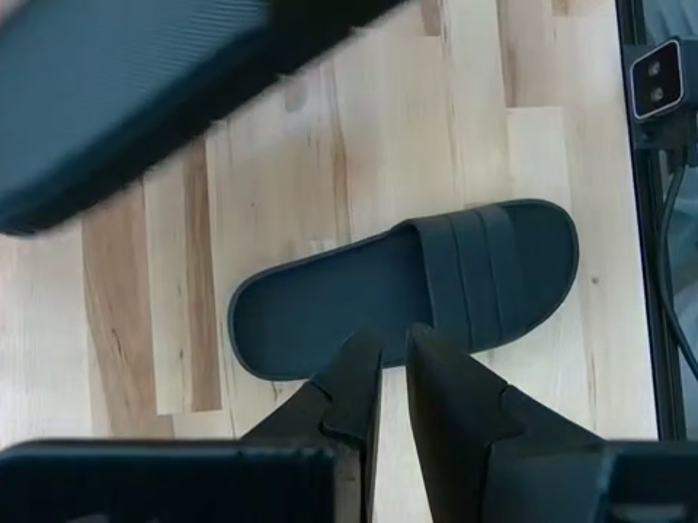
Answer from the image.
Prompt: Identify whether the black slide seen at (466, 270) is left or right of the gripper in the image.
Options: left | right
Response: right

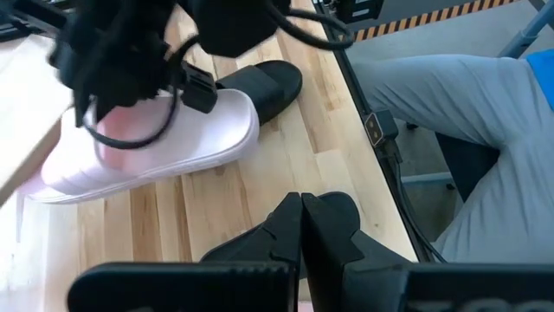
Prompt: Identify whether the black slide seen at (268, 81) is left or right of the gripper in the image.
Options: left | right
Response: left

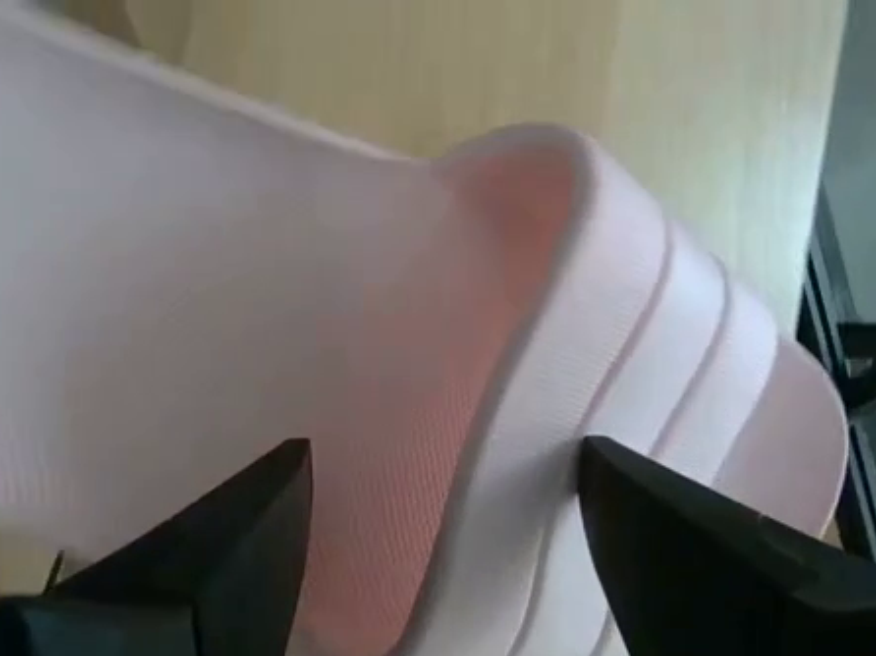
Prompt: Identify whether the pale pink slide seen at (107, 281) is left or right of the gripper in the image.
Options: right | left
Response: left

